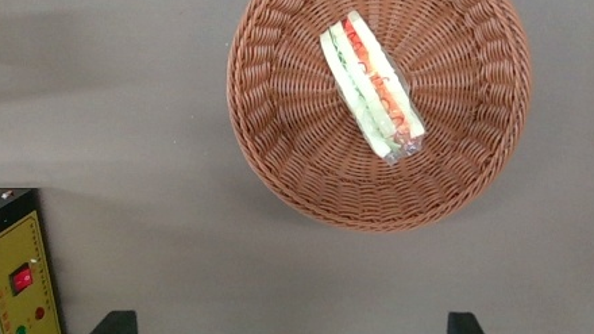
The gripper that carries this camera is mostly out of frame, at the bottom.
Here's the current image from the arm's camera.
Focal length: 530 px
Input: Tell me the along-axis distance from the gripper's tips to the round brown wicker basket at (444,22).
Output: 38.4 cm in the pointing direction.
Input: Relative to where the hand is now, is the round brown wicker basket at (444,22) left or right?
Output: My answer: right.
